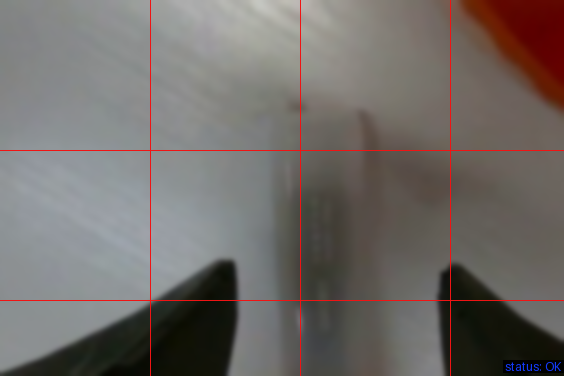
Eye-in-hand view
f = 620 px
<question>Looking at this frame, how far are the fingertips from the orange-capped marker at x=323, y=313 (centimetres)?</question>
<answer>2.1 centimeters</answer>
